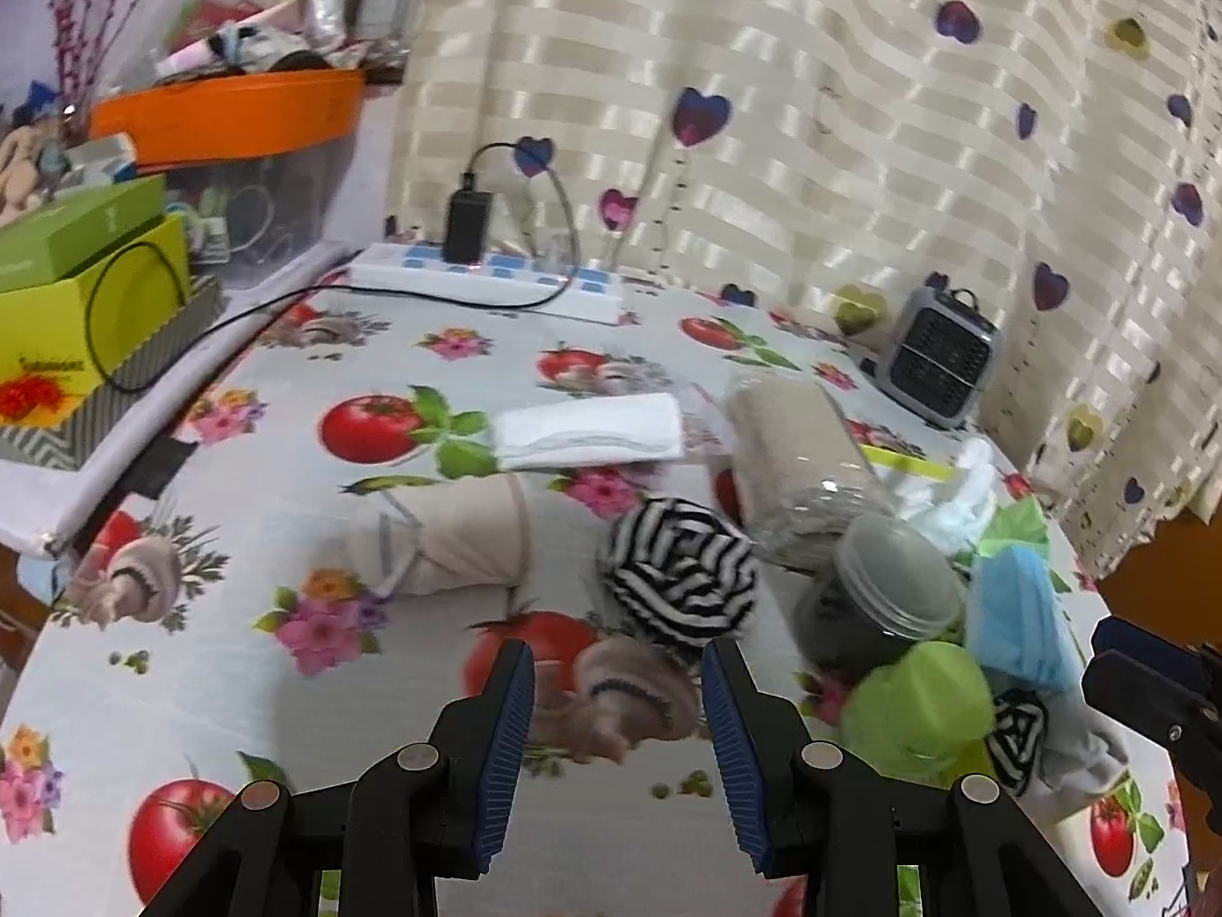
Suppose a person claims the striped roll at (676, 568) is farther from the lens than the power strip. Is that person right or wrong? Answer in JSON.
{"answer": "wrong"}
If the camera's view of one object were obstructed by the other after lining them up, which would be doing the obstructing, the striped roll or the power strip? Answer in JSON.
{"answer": "the striped roll"}
